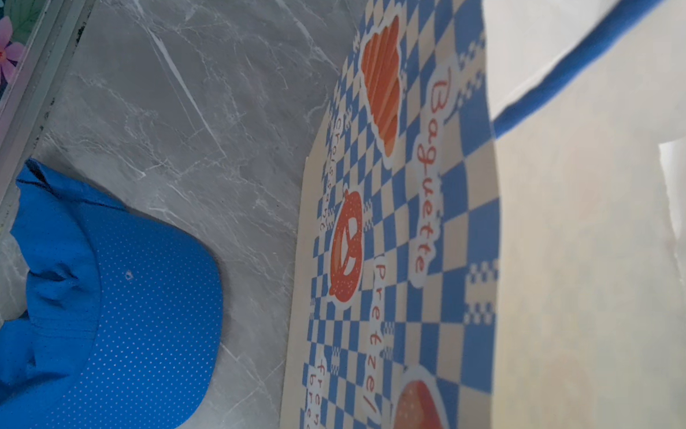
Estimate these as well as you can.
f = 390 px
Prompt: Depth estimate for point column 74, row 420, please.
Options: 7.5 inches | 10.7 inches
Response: 10.7 inches

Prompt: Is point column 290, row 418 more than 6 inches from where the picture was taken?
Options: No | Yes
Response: Yes

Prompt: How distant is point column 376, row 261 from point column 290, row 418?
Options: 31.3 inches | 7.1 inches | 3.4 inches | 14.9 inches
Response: 7.1 inches

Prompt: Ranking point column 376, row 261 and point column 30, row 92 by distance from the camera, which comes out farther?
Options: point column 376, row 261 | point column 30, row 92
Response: point column 30, row 92

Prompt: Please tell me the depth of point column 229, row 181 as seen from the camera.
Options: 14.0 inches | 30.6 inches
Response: 14.0 inches

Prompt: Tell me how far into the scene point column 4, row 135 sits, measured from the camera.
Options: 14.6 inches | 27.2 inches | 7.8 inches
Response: 14.6 inches

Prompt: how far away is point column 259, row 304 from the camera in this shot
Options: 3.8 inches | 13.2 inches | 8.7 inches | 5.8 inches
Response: 13.2 inches

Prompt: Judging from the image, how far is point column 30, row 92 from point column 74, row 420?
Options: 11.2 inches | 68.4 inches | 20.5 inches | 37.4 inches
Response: 11.2 inches

